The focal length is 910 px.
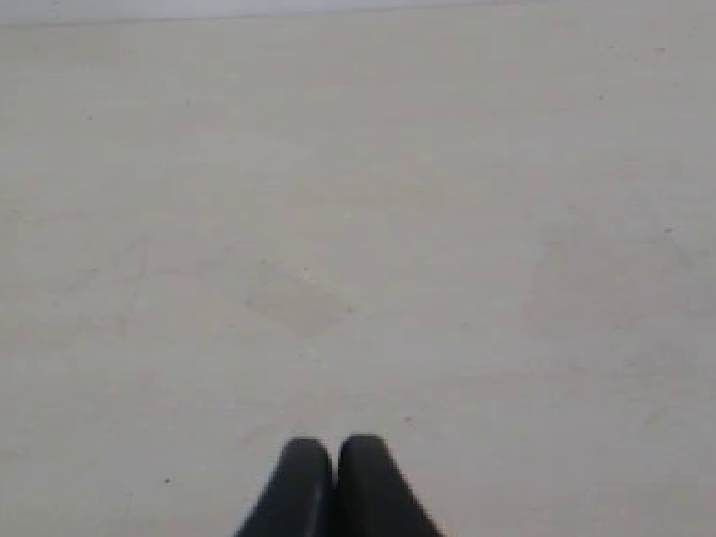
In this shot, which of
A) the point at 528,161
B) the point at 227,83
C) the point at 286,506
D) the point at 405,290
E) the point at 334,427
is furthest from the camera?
the point at 227,83

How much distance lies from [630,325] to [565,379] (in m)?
0.05

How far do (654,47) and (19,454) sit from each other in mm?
481

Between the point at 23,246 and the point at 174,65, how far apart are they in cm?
21.0

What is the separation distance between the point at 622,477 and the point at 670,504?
0.02 m

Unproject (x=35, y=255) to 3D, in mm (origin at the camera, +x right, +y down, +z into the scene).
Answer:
(-158, -6, 445)

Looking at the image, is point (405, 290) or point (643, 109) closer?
point (405, 290)

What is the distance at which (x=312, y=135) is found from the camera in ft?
1.75

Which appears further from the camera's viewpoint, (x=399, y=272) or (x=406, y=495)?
(x=399, y=272)

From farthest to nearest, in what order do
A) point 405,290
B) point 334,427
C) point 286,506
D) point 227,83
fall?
point 227,83 → point 405,290 → point 334,427 → point 286,506

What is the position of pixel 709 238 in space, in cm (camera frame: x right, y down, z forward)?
(17.0, -1.4, 44.7)

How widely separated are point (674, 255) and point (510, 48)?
0.24 meters

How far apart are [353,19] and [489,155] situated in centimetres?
21.2

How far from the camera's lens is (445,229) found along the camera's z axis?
17.93 inches

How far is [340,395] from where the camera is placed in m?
0.37

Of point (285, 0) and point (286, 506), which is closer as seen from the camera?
point (286, 506)

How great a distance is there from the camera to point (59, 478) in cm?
33.6

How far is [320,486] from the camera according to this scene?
0.331ft

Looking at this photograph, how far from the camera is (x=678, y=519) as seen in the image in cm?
31.9

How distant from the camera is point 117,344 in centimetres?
39.3

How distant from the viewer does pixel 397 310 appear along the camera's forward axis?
40.7cm

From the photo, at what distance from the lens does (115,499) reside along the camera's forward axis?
328 mm

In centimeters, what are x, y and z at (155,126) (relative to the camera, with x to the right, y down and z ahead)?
(-12.2, -8.6, 54.6)
